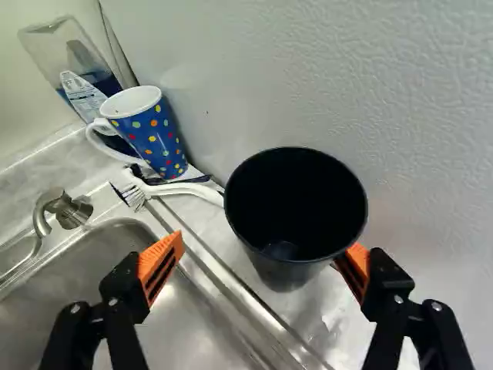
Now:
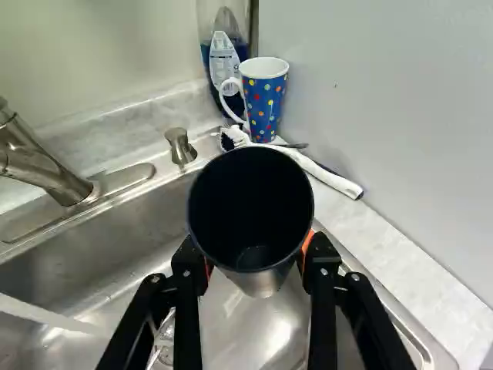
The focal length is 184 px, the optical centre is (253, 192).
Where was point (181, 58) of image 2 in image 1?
[45, 106]
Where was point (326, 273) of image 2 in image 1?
on the gripper
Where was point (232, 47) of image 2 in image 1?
[89, 85]
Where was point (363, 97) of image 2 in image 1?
[232, 123]
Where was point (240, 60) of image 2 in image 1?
[107, 96]
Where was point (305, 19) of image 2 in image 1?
[150, 41]
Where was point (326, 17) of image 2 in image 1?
[163, 36]
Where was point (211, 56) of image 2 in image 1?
[71, 99]
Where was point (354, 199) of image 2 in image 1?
hidden
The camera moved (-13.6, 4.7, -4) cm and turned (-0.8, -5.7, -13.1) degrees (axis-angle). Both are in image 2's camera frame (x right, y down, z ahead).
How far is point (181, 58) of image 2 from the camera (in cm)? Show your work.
Same point in image 1: (45, 106)
Lens distortion: too large to triangulate
Depth by eye ≈ 37.2 cm
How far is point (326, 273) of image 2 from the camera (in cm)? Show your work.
Same point in image 1: it moves with the camera, so can't triangulate
Depth by eye ≈ 12.1 cm
